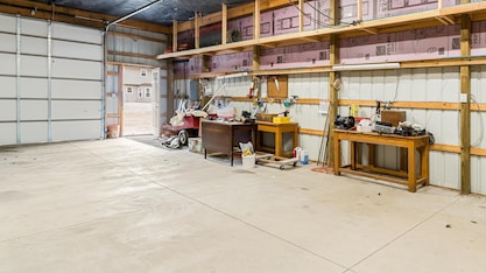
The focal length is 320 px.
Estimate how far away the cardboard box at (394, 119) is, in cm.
475.8
